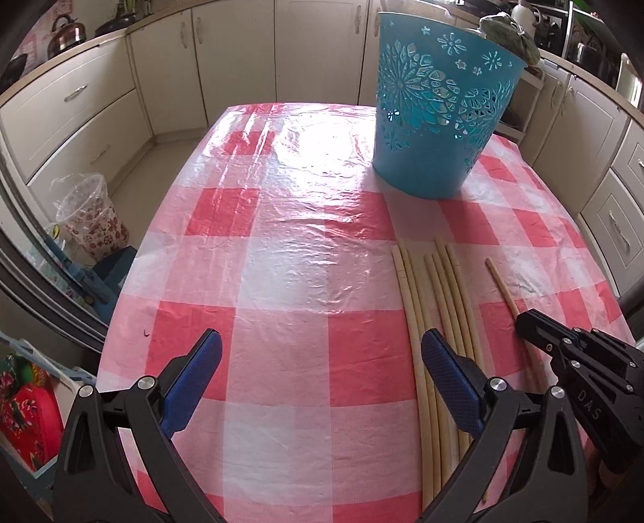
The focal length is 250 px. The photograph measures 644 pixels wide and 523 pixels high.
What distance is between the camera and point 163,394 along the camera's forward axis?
6.0 cm

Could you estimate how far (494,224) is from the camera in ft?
0.661

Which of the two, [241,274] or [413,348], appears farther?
[241,274]

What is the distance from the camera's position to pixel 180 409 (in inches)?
2.49

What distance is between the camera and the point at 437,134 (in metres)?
0.155

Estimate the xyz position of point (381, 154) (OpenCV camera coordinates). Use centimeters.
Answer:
(5.7, -10.0, 21.2)

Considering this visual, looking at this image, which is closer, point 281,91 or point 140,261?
point 140,261

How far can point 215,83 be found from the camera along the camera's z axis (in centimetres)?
84.7

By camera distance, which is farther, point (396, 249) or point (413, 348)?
point (396, 249)

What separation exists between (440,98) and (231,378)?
0.723 ft

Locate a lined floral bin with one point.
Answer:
(94, 217)

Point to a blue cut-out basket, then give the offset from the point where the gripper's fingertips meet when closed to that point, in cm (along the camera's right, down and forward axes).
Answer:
(438, 105), offset (8.4, -14.5, 0.5)

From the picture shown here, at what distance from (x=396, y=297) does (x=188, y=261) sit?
14.4 cm

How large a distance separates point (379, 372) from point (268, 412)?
0.208 ft

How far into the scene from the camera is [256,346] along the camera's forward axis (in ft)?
0.425

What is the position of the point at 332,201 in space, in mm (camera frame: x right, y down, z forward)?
(10, -49, 201)

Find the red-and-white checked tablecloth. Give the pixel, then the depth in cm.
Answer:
(281,281), 15.5 cm

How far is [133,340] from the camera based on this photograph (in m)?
0.117

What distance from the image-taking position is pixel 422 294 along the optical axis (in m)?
0.155

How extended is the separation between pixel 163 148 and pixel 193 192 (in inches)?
50.32
